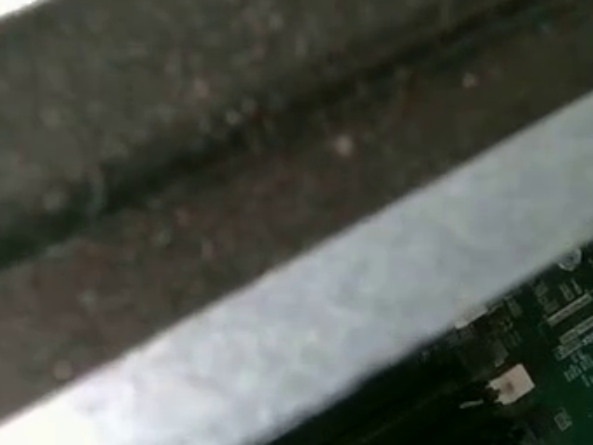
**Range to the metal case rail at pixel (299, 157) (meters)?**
Seen from the camera, the metal case rail at pixel (299, 157) lies at a depth of 0.027 meters.

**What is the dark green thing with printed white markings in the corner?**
a circuit board

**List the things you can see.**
pale grey strip, dark speckled surface, circuit board, white connector

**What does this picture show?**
A blurry close-up of a pale grey metallic strip running diagonally beside a dark brown speckled surface, with part of a green circuit board in the lower right.

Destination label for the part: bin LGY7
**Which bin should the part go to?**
LGY7

